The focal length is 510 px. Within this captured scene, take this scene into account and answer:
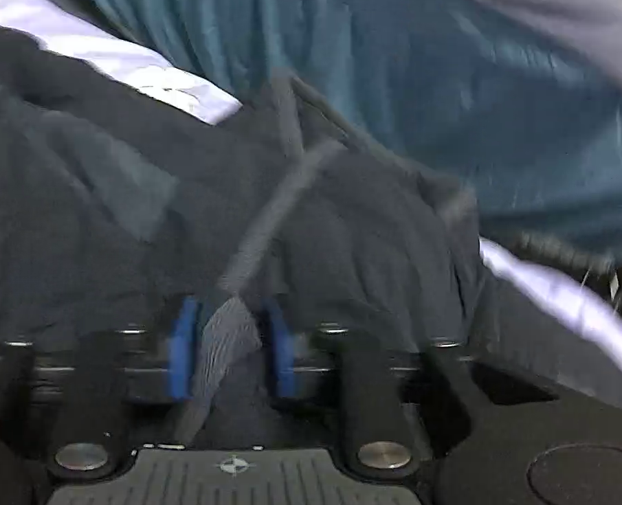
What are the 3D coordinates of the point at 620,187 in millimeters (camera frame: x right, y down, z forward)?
(367, -64, 529)

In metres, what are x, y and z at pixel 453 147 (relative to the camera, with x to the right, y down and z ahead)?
(0.182, -0.128, 0.630)

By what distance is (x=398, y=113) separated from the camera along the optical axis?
0.66m

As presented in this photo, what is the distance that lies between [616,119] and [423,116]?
253 millimetres

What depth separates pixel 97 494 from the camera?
5.2 centimetres

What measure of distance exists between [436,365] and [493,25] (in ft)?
1.62

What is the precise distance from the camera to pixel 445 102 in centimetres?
59.8

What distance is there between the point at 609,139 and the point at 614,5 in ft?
0.47

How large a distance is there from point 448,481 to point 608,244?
68.8 centimetres

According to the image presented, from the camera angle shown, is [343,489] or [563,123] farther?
[563,123]

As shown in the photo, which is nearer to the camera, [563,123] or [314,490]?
[314,490]

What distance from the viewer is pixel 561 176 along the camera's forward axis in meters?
0.56

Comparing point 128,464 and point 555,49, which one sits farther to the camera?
point 555,49

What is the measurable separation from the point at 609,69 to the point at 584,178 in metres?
0.15

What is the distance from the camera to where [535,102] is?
20.12 inches

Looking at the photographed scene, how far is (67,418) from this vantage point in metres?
0.07

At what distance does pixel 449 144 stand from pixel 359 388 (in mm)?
598

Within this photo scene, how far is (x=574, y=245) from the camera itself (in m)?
0.64

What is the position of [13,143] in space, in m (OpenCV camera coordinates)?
(-0.120, -0.042, 0.182)

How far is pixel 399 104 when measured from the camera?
2.120 feet

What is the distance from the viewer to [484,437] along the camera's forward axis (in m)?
0.07
